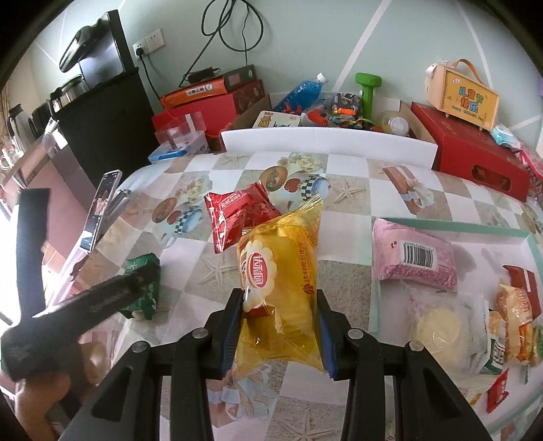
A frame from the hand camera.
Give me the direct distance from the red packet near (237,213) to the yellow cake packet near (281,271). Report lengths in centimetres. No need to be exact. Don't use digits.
Eleven centimetres
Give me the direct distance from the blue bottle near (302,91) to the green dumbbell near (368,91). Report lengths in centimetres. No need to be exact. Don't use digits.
Eighteen centimetres
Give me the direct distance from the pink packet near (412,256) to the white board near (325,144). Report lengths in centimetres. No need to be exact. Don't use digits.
Twenty-five centimetres
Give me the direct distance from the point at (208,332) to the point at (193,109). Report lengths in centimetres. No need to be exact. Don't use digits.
Fifty-seven centimetres
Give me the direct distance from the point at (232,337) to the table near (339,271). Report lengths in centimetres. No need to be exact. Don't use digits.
Fourteen centimetres
